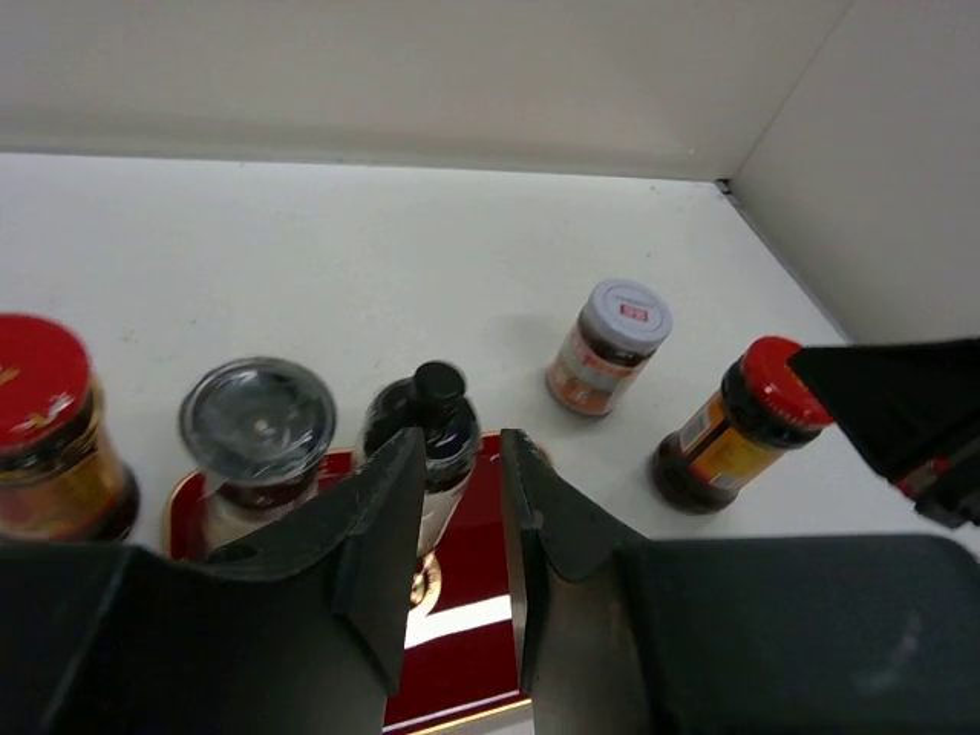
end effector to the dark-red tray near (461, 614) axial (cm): 3.3
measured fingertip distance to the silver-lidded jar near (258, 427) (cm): 12.7
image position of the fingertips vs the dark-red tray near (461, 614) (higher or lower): higher
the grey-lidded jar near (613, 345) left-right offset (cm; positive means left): -9.7
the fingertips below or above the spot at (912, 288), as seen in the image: below
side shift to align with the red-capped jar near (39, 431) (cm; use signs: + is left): 16.0
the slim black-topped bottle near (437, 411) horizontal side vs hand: left
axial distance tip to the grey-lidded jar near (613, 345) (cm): 19.4
